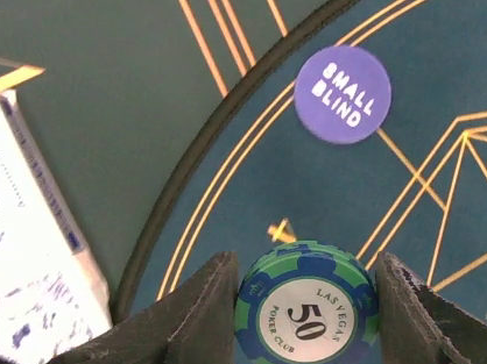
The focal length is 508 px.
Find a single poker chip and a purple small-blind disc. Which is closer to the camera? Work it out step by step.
Single poker chip: at (307, 314), depth ≈ 9.6 cm
Purple small-blind disc: at (342, 94), depth ≈ 24.7 cm
Compare the depths: 9.6 < 24.7
Answer: single poker chip
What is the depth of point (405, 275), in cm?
12.0
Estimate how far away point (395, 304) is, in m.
0.109
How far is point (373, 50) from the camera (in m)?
0.250
